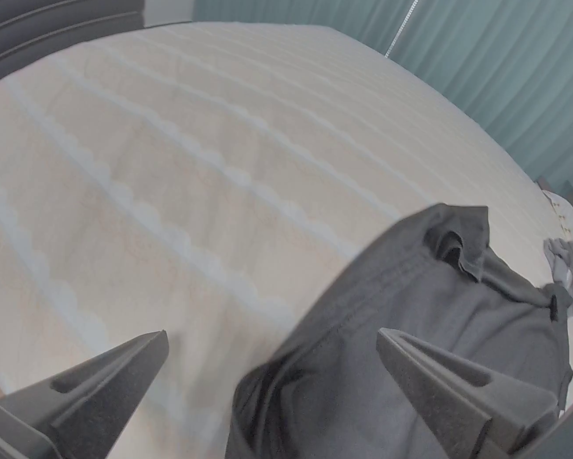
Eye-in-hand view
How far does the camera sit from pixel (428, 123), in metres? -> 0.460 m
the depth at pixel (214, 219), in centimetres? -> 15.8 cm
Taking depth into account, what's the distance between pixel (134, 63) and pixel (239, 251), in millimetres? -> 322 mm
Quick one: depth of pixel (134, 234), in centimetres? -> 13.2 cm
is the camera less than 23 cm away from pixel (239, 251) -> Yes
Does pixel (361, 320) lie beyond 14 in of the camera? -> No
